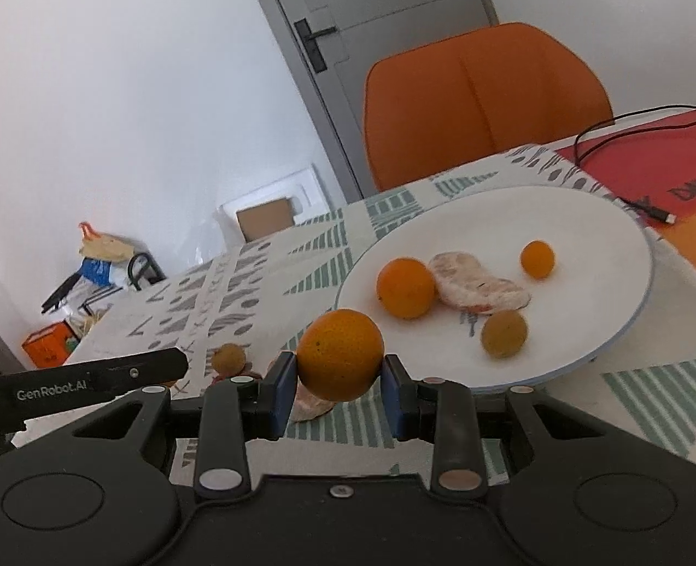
1. what depth is pixel [112, 7] at
Roughly is fine.
1261 mm
2. Does pixel [78, 357] appear deeper in the image than pixel [222, 554]? Answer yes or no.
Yes
3. what depth is pixel [254, 216] at
Roughly is fine.
1730 mm
4. Length of the straight line joining pixel [477, 97] and pixel [78, 357]? Roughly is fine.
801 mm
